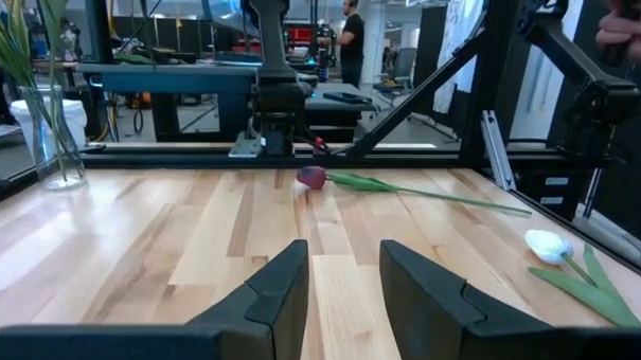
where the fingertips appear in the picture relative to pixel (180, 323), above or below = above
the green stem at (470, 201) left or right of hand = right
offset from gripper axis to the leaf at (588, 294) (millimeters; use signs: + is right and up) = [+225, -126]
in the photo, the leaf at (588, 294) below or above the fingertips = below
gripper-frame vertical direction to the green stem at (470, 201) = down
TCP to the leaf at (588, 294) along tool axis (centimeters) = 14.9
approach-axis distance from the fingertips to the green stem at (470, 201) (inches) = 14.2
